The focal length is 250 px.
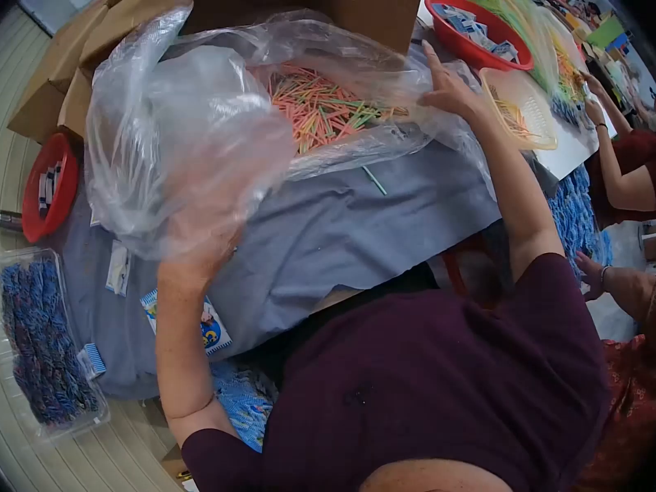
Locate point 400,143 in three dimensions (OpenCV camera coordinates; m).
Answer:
(0.106, -0.148, 0.335)

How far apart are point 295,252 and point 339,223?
7.9 centimetres

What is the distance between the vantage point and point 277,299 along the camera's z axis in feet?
1.192

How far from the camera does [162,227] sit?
14.2 cm

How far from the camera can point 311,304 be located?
0.366m

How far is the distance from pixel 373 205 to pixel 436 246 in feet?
0.400

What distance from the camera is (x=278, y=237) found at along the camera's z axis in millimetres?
373

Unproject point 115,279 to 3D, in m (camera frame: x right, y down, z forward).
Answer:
(-0.397, 0.062, 0.347)

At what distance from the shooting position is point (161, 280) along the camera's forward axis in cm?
19.9

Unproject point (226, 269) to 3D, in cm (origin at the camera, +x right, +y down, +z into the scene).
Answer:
(-15.5, 3.5, 36.6)

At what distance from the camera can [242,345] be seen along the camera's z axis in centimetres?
36.2

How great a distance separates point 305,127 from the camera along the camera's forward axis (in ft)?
1.244

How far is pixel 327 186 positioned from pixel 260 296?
0.641 ft

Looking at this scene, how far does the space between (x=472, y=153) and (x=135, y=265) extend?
0.646 meters

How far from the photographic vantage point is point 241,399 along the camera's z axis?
19.93 inches

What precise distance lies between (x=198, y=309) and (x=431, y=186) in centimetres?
37.6

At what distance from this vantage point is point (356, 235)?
0.376 m
